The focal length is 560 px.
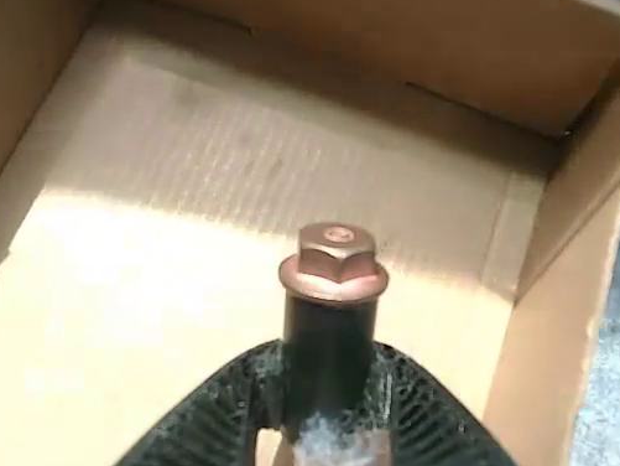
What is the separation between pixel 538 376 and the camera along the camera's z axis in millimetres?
118

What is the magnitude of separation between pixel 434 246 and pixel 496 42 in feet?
0.185

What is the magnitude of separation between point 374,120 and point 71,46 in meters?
0.095

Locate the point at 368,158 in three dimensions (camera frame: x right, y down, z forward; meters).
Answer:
(0.017, -0.022, 0.167)

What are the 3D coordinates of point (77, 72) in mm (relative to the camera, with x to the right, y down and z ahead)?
(-70, -48, 178)

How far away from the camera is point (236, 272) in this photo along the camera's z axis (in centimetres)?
15.8

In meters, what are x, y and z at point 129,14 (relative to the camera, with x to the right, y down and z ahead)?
(-0.056, -0.068, 0.183)

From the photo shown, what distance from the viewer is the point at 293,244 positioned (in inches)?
6.29

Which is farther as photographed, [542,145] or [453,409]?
[542,145]

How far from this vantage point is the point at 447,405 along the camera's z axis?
0.097 metres

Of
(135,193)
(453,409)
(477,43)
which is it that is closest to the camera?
(453,409)

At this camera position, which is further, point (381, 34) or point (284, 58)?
point (284, 58)

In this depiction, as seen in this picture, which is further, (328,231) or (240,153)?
(240,153)

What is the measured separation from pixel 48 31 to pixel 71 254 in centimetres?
6.4

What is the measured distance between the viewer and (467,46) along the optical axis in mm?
147

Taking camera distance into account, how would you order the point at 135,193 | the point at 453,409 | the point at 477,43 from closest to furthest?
1. the point at 453,409
2. the point at 477,43
3. the point at 135,193

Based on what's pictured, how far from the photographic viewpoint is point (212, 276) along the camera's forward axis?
15.8 centimetres

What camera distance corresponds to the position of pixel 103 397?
14.9 cm

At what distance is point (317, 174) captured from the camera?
0.545ft

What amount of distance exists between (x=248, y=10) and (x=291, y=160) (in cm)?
4.6

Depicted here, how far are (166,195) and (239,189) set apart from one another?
0.021 metres

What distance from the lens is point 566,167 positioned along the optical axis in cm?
15.1

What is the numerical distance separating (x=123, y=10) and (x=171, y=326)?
102mm
